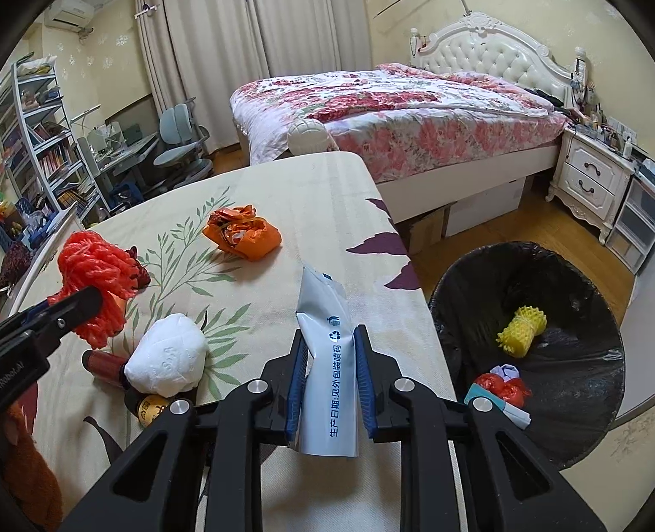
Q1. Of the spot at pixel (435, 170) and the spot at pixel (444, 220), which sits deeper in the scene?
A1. That's the spot at pixel (444, 220).

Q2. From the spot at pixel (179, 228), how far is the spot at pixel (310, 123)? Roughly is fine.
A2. They're about 36cm apart.

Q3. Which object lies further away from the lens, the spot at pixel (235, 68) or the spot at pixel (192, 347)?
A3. The spot at pixel (235, 68) is the more distant one.

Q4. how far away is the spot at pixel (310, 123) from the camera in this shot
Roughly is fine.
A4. Approximately 49cm.

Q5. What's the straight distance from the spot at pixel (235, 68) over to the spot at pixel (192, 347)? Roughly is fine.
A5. Close to 290cm.

